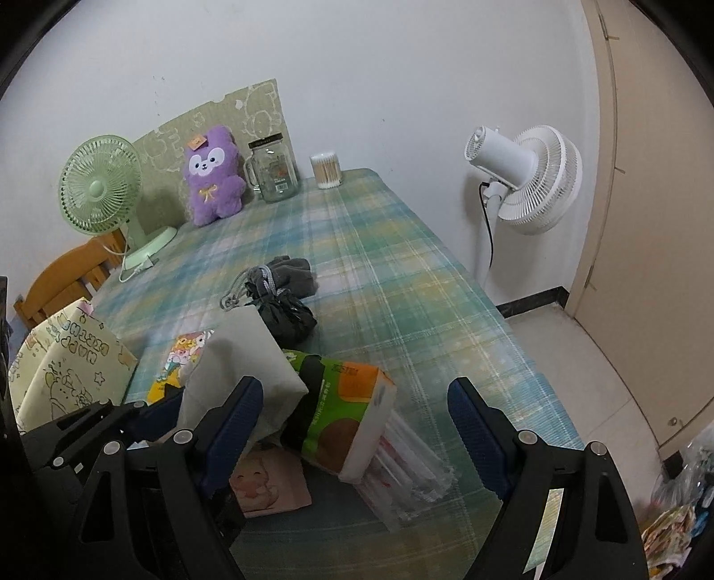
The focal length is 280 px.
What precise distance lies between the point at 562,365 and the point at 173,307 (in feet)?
4.026

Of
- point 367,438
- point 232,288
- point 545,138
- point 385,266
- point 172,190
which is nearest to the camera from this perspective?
point 367,438

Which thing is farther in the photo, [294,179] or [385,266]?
[294,179]

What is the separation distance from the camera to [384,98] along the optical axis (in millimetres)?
511

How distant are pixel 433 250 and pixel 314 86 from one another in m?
0.513

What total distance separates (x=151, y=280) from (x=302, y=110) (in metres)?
0.485

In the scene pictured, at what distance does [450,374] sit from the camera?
168 mm

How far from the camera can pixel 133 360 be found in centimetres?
22.2

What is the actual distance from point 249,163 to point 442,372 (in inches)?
24.76

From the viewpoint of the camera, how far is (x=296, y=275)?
0.787 ft

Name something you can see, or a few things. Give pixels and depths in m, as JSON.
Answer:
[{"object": "tissue pack", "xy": [344, 420], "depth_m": 0.116}, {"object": "plaid cloth", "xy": [366, 277], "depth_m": 0.264}]

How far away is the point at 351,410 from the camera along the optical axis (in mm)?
117

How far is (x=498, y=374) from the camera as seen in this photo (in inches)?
6.28

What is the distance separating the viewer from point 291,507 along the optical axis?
11.5 cm

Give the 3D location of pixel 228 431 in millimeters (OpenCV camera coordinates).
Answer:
(-42, 41, 77)

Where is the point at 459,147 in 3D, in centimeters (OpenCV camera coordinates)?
(28.0, -42.9, 60.6)

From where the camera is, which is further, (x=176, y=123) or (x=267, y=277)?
(x=176, y=123)

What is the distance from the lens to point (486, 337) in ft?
0.604
